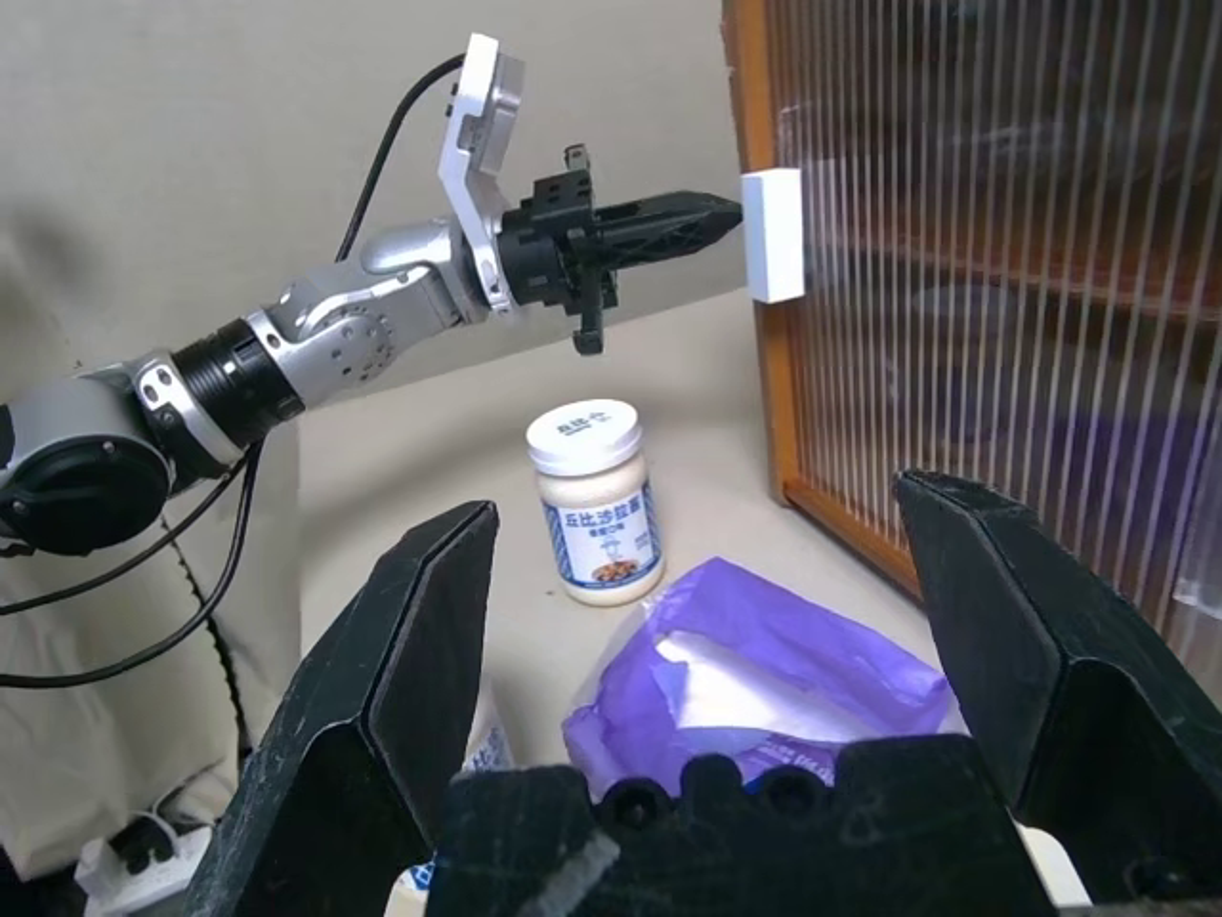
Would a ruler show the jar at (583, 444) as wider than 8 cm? no
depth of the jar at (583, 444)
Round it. 0.35 m, roughly.
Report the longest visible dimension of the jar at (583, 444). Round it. About 0.10 m, I think.
